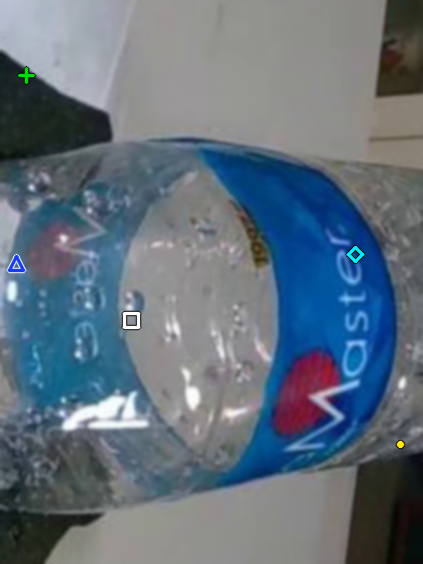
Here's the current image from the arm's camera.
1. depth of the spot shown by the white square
7.3 centimetres.
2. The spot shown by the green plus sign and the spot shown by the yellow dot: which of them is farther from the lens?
The spot shown by the yellow dot.
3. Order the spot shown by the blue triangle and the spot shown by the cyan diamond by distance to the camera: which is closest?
The spot shown by the blue triangle.
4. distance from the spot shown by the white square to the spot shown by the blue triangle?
1.2 centimetres.
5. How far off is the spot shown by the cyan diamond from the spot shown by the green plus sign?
4.3 centimetres.
